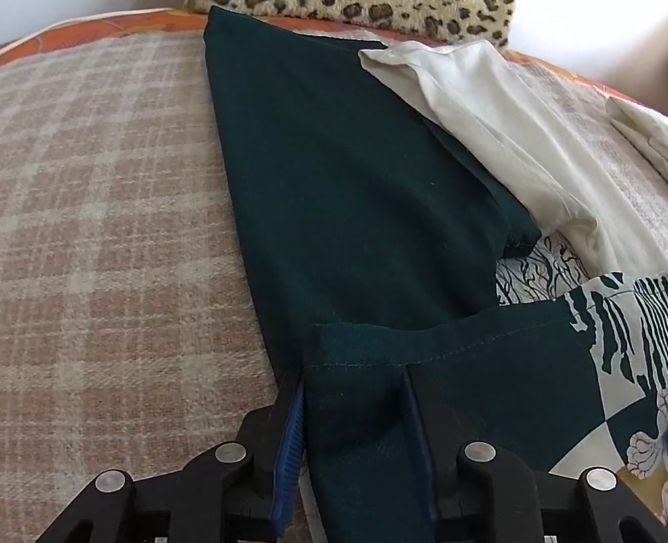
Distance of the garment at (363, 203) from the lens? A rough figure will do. ~19 centimetres
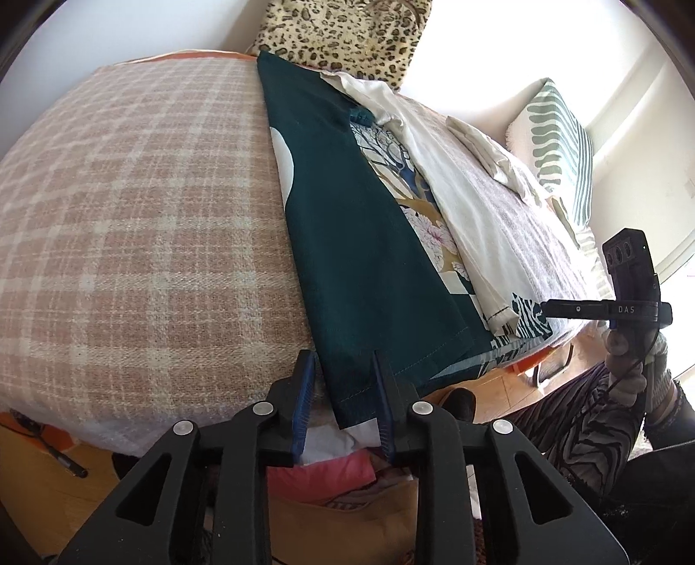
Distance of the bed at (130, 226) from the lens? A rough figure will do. ~12 centimetres
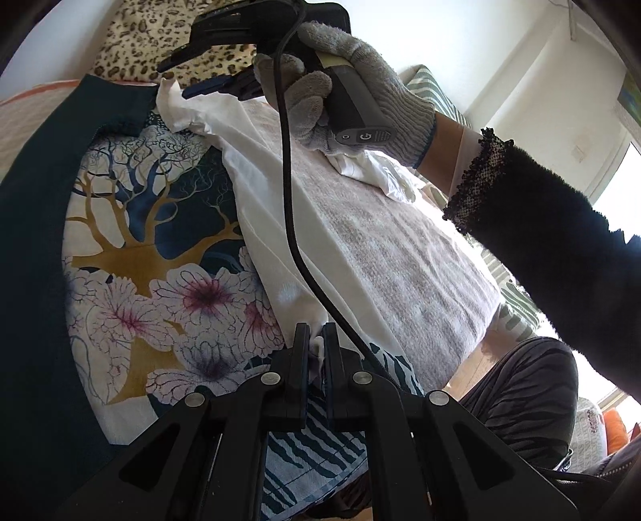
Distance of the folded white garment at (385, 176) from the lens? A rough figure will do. ~37 centimetres
